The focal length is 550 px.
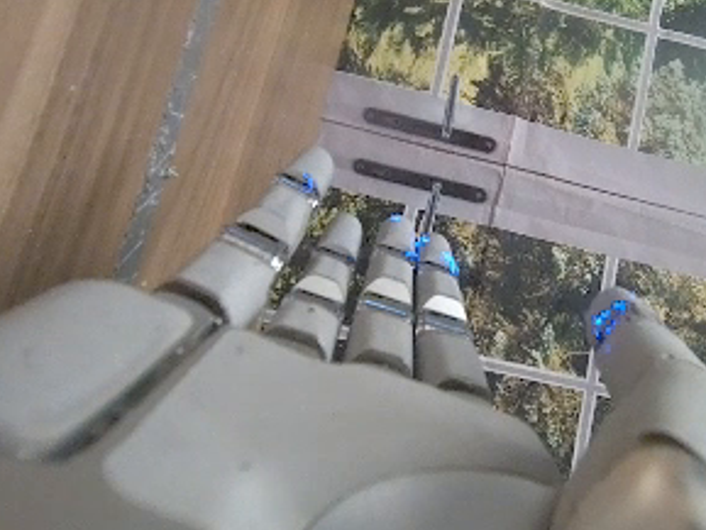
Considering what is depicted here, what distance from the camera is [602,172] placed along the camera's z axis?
481mm

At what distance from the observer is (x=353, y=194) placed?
50.2cm

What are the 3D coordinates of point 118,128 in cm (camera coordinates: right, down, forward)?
(-8.0, -4.5, 21.3)

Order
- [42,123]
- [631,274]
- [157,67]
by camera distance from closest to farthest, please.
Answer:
[42,123]
[157,67]
[631,274]

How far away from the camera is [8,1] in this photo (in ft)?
0.504

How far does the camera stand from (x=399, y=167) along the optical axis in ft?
1.640

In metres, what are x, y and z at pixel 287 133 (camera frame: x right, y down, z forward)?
(-0.044, -0.090, 0.415)

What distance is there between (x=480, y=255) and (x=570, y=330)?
4.19 inches

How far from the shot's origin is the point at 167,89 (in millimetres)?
237

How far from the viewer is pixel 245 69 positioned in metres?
0.308

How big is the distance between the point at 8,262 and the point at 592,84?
1.556ft

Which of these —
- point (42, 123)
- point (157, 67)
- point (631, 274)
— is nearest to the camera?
point (42, 123)

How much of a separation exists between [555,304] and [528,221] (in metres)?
0.076

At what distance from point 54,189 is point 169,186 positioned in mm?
73

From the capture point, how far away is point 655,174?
0.476 metres

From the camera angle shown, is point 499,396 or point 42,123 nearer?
point 42,123

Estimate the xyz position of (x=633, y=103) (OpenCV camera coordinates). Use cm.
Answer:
(27.2, -14.4, 48.0)

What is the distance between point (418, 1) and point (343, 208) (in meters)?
0.197

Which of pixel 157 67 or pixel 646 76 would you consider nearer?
pixel 157 67

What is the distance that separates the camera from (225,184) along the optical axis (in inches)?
12.82

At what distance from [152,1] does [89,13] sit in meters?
0.034

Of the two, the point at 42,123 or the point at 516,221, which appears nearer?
the point at 42,123

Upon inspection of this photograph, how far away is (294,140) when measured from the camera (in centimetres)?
43.8
